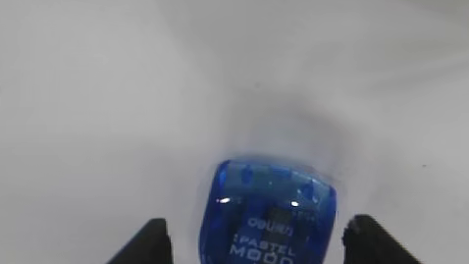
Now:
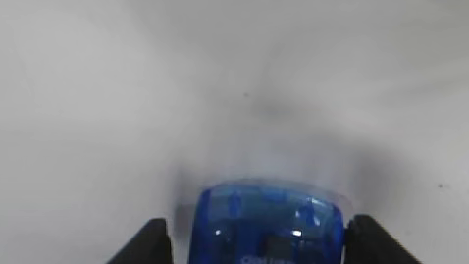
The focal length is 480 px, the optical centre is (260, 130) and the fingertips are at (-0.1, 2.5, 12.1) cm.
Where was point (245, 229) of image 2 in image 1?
[253, 200]
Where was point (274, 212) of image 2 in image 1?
[279, 187]
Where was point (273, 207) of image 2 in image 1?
[279, 181]
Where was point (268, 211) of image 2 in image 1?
[274, 185]
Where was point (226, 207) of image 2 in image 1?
[239, 177]
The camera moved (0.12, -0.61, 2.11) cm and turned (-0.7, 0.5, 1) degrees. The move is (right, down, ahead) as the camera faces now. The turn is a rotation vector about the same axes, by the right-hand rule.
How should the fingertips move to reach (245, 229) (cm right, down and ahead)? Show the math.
In image 1: (253, 200)
Lens distortion: small
With the camera's turn undone = (253, 200) rotated by (0.7, -0.5, -1) degrees = (250, 194)
Disparity in y = 194 - 229 = -35 px
Pixels from centre = 194 - 130 = 64 px
Depth = (focal length × move down - pixels from centre × move ahead) / disparity = (480 × (-0.61) - 64 × 2.11) / (-35) = (-292.8 - 135.04) / (-35) = -427.84 / (-35) = 12.2 cm
Right of the camera = (x - centre x) × depth / focal length = (245 - 260) × 12.2 / 480 = -0.4 cm
Down from the camera = (y - centre y) × depth / focal length = (229 - 130) × 12.2 / 480 = 2.5 cm
From the fingertips = (right, down, depth) - fingertips = (-0.4, 2.5, 12.2) - (-0.1, 2.5, 12.1) = (-0.3, 0.0, 0.1) cm
If I closed now, would that point be between the fingertips? yes
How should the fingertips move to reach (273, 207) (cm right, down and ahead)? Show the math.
In image 1: (279, 181)
Lens distortion: small
With the camera's turn undone = (279, 181) rotated by (0.7, -0.5, -1) degrees = (276, 175)
Disparity in y = 175 - 207 = -32 px
Pixels from centre = 175 - 130 = 45 px
Depth = (focal length × move down - pixels from centre × move ahead) / disparity = (480 × (-0.61) - 45 × 2.11) / (-32) = (-292.8 - 94.95) / (-32) = -387.75 / (-32) = 12.1 cm
Right of the camera = (x - centre x) × depth / focal length = (273 - 260) × 12.1 / 480 = 0.3 cm
Down from the camera = (y - centre y) × depth / focal length = (207 - 130) × 12.1 / 480 = 1.9 cm
From the fingertips = (right, down, depth) - fingertips = (0.3, 1.9, 12.1) - (-0.1, 2.5, 12.1) = (0.4, -0.6, 0.0) cm
If I closed now, would that point be between the fingertips? yes
